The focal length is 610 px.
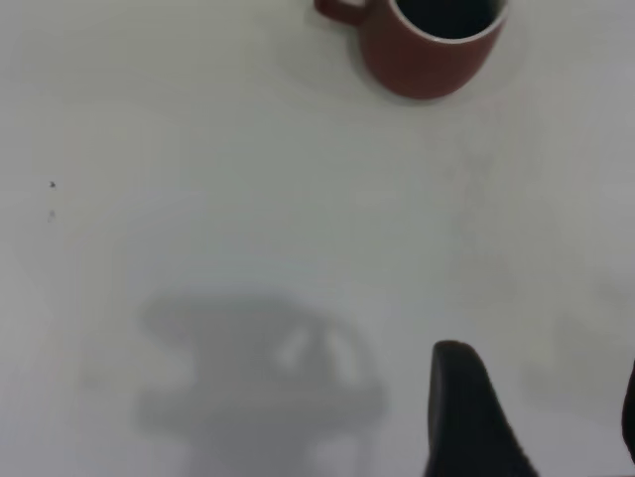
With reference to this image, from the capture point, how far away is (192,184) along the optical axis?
1.428 feet

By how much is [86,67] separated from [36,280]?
157 millimetres

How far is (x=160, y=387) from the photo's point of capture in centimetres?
41.5

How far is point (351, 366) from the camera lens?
1.392 ft

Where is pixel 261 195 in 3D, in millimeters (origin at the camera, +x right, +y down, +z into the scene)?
(-45, -36, 437)

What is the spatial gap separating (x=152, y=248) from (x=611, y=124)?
1.148ft

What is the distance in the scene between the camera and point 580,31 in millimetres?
470

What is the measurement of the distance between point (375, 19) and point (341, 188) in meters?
0.116

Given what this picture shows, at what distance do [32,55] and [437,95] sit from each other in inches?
11.50

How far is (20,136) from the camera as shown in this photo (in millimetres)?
433

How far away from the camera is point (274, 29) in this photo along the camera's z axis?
45.6 centimetres

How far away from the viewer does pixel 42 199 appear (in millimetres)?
427

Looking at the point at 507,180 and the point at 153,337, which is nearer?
the point at 153,337

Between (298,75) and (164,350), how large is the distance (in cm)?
22.0

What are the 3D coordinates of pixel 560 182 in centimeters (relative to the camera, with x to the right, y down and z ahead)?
(17.4, -4.7, 45.2)

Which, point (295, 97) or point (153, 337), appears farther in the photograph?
point (295, 97)

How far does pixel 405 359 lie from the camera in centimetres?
42.7

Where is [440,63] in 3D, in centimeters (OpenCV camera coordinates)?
(7.3, -11.6, 38.6)

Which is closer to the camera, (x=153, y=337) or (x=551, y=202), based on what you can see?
(x=153, y=337)

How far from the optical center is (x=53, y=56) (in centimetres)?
44.2

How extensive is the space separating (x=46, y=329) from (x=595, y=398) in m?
0.383
